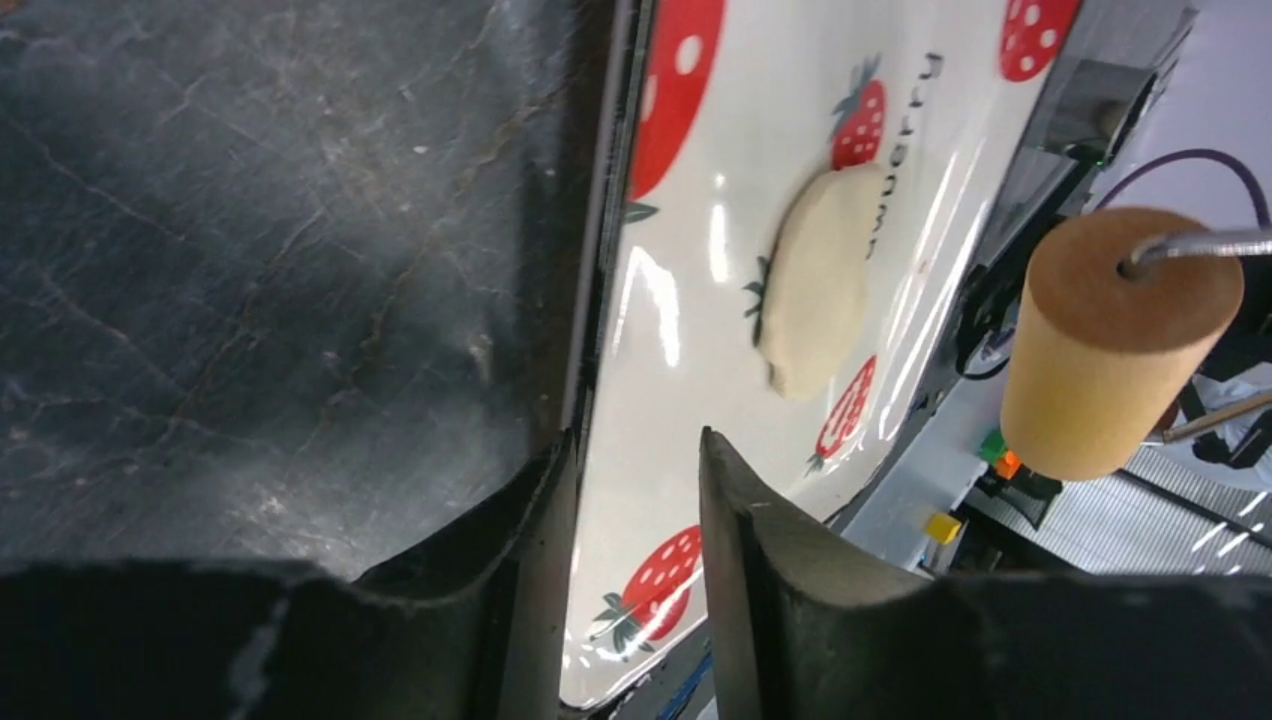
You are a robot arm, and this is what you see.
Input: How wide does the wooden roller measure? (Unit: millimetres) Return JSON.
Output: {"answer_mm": 45}
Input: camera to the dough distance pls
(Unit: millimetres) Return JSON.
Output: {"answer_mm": 230}
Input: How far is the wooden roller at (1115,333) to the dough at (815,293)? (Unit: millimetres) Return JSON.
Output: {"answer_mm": 101}
